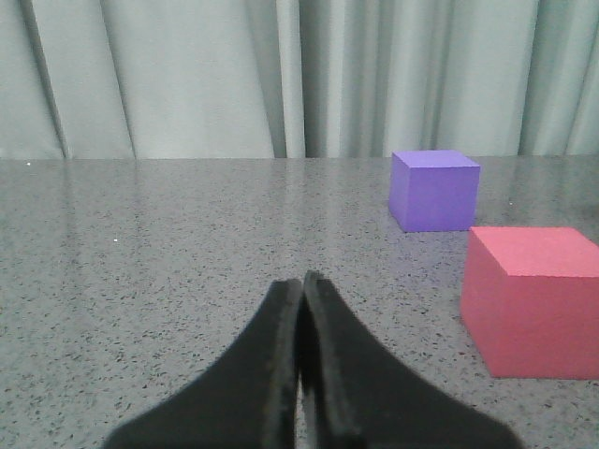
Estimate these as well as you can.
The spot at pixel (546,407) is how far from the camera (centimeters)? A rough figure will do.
21 cm
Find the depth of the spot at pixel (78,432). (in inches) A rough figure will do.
8 in
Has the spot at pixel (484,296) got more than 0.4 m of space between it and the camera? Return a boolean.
false
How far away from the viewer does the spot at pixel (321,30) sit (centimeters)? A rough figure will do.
63 cm
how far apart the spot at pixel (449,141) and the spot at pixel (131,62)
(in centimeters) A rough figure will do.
46 cm
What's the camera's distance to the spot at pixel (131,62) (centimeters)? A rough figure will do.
61 cm
